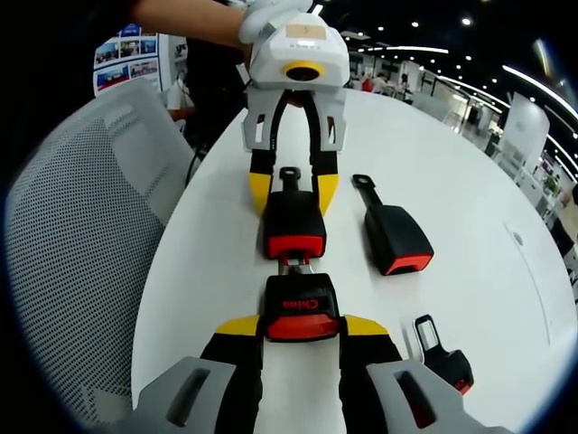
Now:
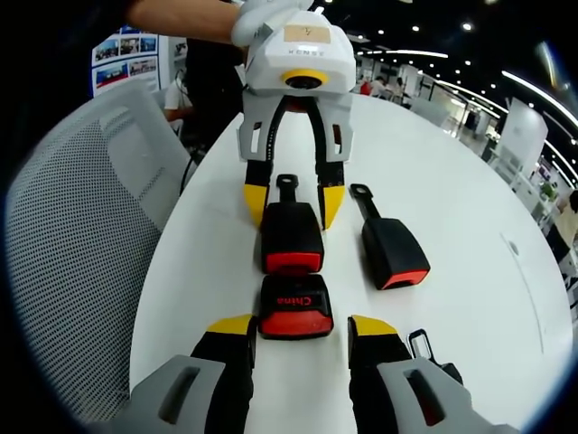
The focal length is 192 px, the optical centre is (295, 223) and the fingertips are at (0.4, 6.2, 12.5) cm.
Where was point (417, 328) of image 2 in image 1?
[422, 313]
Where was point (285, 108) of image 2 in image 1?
[287, 102]
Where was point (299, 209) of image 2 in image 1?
[301, 196]
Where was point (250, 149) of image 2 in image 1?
[255, 139]
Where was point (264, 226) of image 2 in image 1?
[266, 213]
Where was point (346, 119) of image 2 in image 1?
[340, 112]
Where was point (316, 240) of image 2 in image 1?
[318, 225]
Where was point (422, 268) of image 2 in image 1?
[425, 252]
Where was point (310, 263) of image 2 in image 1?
[312, 247]
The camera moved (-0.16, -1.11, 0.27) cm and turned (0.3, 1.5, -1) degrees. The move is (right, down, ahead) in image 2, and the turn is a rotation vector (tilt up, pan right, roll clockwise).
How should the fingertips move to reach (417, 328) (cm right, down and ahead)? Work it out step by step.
In image 1: (422, 313)
Lens distortion: too large to triangulate
Depth by eye ≈ 13.0 cm
Right of the camera ≈ 11.1 cm
Down from the camera ≈ 9.5 cm
From the fingertips = (right, down, depth) - fingertips = (11.1, 9.5, 13.0) - (0.4, 6.2, 12.5) = (10.7, 3.3, 0.5) cm
Would the fingertips close on that exact spot? no
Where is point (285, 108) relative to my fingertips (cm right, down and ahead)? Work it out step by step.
In image 1: (287, 102)
Lens distortion: too large to triangulate
Depth by eye ≈ 16.3 cm
Right of the camera ≈ -1.0 cm
Down from the camera ≈ -11.2 cm
From the fingertips = (right, down, depth) - fingertips = (-1.0, -11.2, 16.3) - (0.4, 6.2, 12.5) = (-1.4, -17.4, 3.8) cm
Would the fingertips close on that exact spot? no
